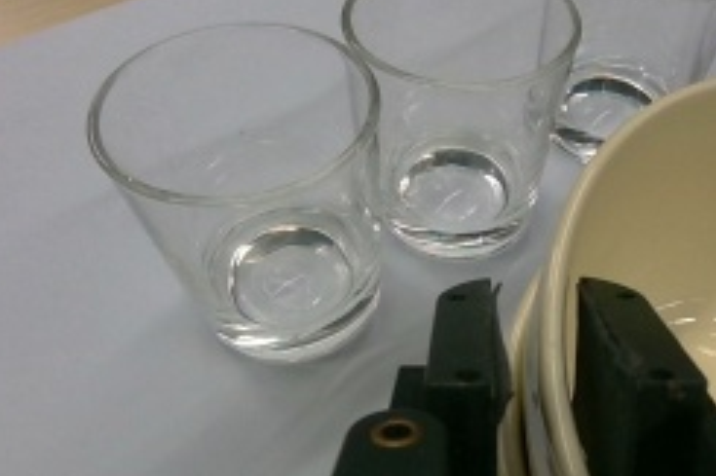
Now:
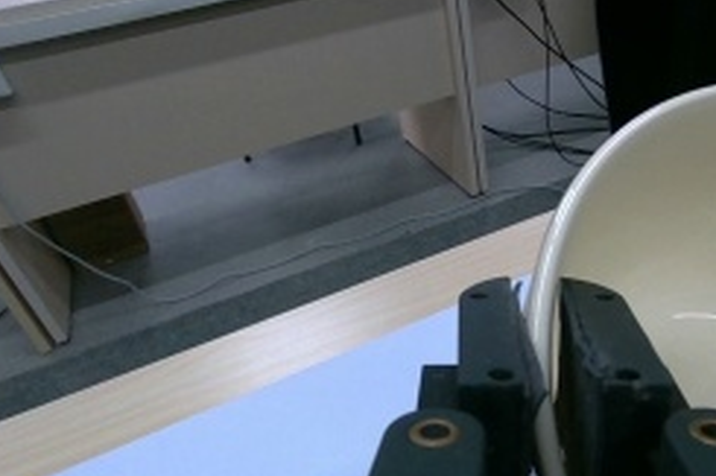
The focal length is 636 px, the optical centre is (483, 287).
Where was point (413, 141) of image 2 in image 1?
out of view
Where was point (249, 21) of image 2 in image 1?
out of view
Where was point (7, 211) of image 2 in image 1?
out of view
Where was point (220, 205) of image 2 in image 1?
out of view
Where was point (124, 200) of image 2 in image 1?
out of view
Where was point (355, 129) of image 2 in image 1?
out of view
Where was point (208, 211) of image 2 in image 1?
out of view
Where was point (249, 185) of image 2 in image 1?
out of view
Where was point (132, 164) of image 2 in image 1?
out of view
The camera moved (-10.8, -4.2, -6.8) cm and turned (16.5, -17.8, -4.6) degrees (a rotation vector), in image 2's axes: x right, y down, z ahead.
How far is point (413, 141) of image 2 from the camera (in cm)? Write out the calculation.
Same point in image 1: out of view, so can't triangulate
Depth ≈ 225.8 cm
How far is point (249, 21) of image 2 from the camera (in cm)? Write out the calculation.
Same point in image 1: out of view, so can't triangulate
Depth ≈ 139.6 cm
